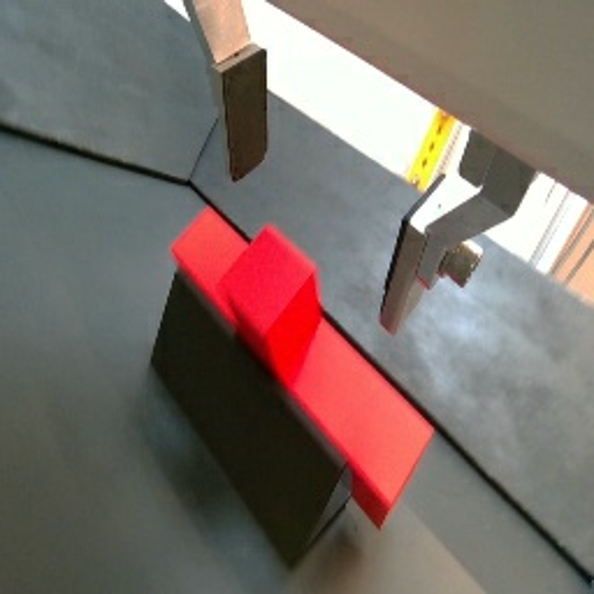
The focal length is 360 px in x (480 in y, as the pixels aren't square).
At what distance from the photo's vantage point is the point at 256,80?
0.469ft

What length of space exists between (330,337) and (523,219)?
0.430 m

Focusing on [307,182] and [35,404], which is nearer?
[35,404]

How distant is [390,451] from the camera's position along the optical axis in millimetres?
150

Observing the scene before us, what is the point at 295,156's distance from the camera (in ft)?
1.749

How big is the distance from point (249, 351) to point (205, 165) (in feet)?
1.388

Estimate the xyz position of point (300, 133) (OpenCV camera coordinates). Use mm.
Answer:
(16, -191, 555)

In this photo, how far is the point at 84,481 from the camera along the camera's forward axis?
0.146 meters

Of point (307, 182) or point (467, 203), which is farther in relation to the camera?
point (307, 182)

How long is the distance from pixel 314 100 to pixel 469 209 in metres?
0.621

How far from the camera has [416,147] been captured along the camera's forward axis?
0.562 m

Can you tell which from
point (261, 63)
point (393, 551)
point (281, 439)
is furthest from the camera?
point (393, 551)

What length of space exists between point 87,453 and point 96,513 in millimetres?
24

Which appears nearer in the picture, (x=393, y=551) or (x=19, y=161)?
(x=393, y=551)

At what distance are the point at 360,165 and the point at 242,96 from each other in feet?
1.289

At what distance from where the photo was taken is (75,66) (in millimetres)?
402

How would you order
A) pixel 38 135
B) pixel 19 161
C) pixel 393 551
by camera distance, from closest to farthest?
pixel 393 551, pixel 19 161, pixel 38 135

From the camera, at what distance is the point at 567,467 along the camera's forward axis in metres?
0.317

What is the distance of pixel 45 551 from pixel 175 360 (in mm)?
92

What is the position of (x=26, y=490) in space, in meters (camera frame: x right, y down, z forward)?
(-0.097, 0.053, 0.133)

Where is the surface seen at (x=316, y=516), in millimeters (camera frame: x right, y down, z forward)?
(12, 70, 156)

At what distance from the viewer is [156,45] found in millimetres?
497

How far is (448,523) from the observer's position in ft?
0.817
